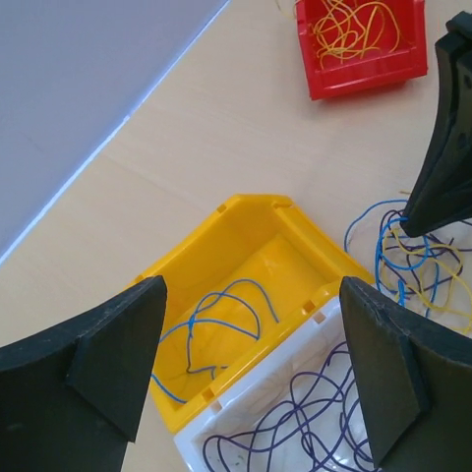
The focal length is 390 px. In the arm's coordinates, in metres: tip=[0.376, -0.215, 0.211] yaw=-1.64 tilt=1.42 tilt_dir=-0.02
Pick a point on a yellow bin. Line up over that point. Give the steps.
Yellow bin: pixel (259, 238)
Spot straight below the gripper: (332, 372)
Error right in the image ≈ -0.057 m
Error up in the image ≈ 0.122 m
Image right, in the arm's axes = (cos(yaw), sin(yaw)) = (cos(-1.64), sin(-1.64)) = (-0.069, -0.998)
Image up, in the arm's axes = (-sin(yaw), cos(yaw)) = (0.998, -0.069)
Move = error right × image right + error up × image up = -0.057 × (-0.069, -0.998) + 0.122 × (0.998, -0.069) = (0.126, 0.048) m
New position = tip + move = (0.376, -0.215) + (0.126, 0.048) = (0.502, -0.167) m
Length of the move = √(0.126² + 0.048²) = 0.135 m
Lined up already (within 0.02 m)? 0.135 ≥ 0.02, so no
